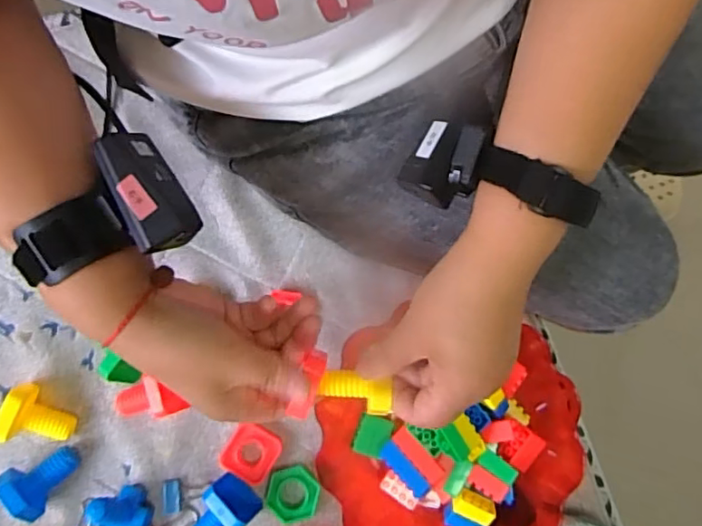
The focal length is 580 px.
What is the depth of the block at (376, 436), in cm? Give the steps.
Opposite edges: (381, 416), (364, 456)
Physical size ≈ 3.7 cm
Size in the image = √((381 - 364)² + (456 - 416)²) = 43 px
Depth = focal length · physical size / size in the image = 580 · 3.7 / 43 = 49.9 cm
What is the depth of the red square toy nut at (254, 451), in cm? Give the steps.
Opposite edges: (265, 427), (237, 476)
Physical size ≈ 4.9 cm
Size in the image = √((265 - 237)² + (476 - 427)²) = 56 px
Depth = focal length · physical size / size in the image = 580 · 4.9 / 56 = 50.8 cm
